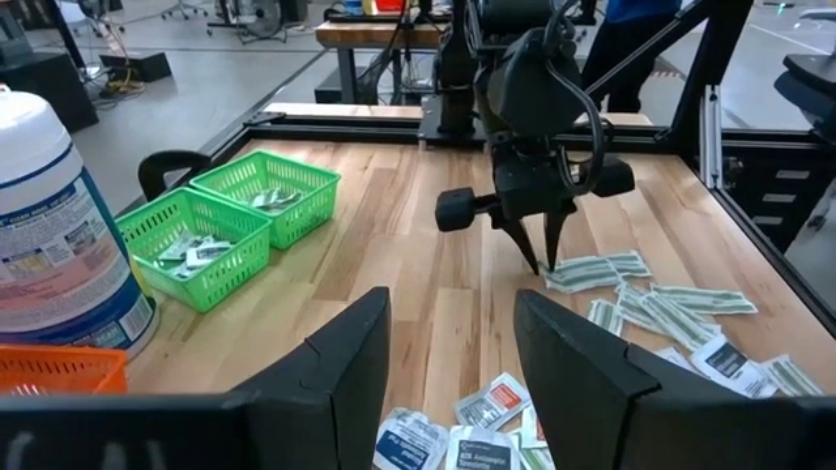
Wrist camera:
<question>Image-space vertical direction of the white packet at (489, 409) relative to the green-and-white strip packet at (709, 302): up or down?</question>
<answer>down</answer>
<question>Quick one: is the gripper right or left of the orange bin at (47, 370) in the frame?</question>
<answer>right</answer>
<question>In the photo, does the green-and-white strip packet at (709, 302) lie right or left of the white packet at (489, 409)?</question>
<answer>right</answer>
